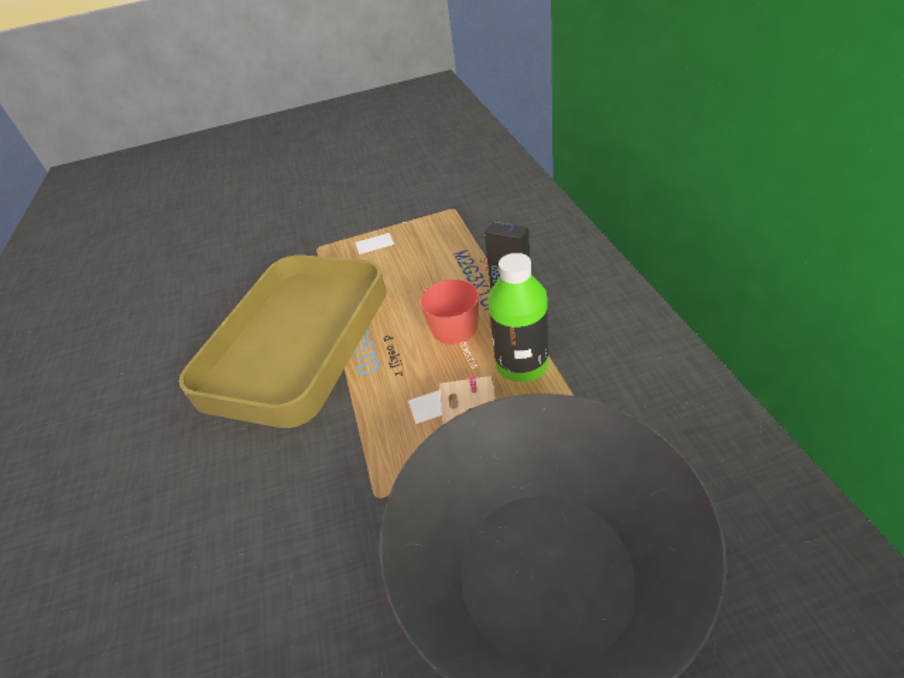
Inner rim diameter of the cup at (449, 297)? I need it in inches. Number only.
2.6
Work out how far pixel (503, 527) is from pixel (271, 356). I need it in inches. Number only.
14.0
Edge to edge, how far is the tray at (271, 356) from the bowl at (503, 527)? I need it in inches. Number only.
7.2
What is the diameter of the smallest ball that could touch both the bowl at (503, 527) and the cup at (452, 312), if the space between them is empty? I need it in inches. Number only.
6.5
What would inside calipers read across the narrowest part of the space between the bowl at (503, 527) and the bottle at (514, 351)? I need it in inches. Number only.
3.5
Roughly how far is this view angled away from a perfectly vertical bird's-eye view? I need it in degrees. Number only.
46
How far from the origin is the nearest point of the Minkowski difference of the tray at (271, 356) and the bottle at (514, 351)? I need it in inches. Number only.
6.7
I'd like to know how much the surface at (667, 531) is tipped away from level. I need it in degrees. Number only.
59
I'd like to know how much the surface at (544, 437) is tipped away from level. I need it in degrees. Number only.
60
